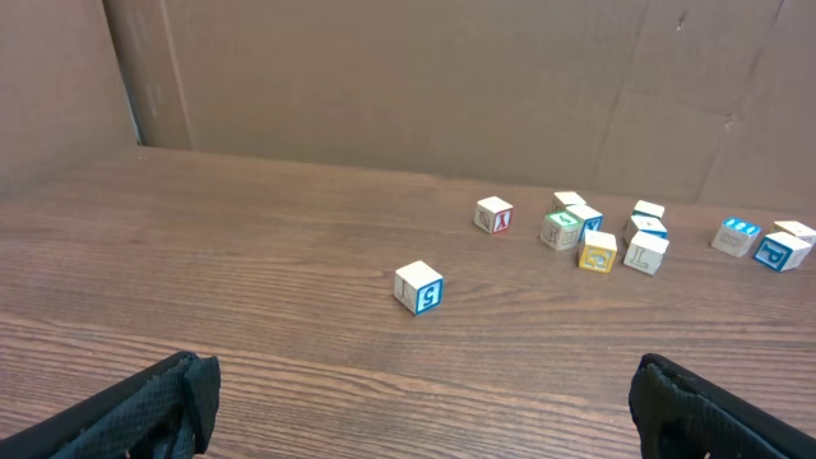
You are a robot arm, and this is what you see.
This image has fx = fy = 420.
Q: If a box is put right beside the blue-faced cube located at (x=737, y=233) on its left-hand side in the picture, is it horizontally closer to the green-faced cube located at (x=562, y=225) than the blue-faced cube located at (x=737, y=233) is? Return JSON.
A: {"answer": "yes"}
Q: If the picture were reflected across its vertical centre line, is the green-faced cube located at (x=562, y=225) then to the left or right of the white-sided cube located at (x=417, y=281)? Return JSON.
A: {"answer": "left"}
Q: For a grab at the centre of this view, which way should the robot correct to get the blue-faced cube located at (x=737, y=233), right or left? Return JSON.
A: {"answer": "right"}
